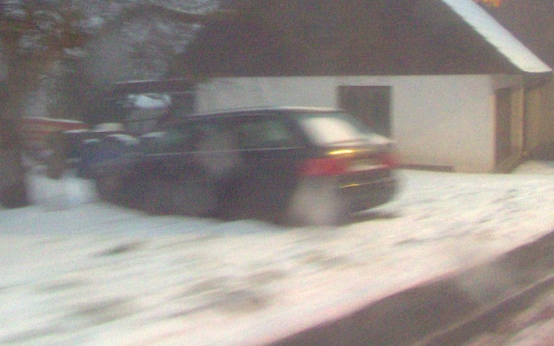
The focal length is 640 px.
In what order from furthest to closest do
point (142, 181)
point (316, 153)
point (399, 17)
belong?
point (399, 17)
point (142, 181)
point (316, 153)

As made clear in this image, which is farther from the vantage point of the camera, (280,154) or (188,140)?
(188,140)

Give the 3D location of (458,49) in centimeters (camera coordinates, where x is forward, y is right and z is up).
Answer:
(1654, 426, 292)

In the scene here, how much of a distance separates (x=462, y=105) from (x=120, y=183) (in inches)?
407

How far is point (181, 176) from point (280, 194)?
4.96ft

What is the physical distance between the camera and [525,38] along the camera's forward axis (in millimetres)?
21171

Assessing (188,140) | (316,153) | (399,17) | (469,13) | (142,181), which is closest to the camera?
(316,153)

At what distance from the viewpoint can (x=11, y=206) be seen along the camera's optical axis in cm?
877

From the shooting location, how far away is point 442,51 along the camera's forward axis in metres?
16.7

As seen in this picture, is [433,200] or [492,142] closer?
[433,200]

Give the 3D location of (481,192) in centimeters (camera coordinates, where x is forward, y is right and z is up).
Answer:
(1037, 291, -23)

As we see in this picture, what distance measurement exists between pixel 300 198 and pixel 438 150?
35.7 feet

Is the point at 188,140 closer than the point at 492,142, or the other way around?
the point at 188,140

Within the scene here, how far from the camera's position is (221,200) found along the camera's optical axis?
25.1ft

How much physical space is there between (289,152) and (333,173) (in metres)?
0.49

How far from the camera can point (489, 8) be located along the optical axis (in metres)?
20.4

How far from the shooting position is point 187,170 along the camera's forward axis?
771 centimetres

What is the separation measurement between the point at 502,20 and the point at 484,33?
502 cm

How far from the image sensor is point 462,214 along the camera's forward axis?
26.7 ft

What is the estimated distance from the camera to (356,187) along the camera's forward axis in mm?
6984

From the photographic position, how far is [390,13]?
17072 mm

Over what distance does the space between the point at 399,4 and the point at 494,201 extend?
28.8ft

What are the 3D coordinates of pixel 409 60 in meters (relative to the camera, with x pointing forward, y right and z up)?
(17.83, 3.41, 2.89)
